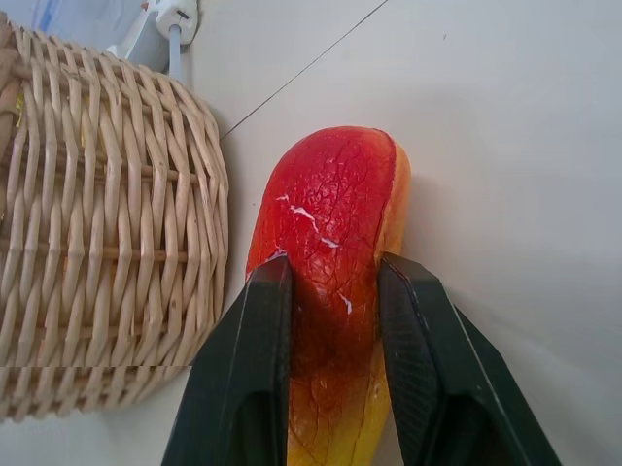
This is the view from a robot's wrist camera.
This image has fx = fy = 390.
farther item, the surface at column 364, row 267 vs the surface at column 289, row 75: The surface at column 289, row 75.
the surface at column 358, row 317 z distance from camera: 8.6 centimeters.
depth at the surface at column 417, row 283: 7.4 centimeters.
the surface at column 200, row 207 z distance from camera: 16.8 centimeters.
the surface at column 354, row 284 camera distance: 8.7 centimeters.
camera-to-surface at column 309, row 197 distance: 9.6 centimeters.
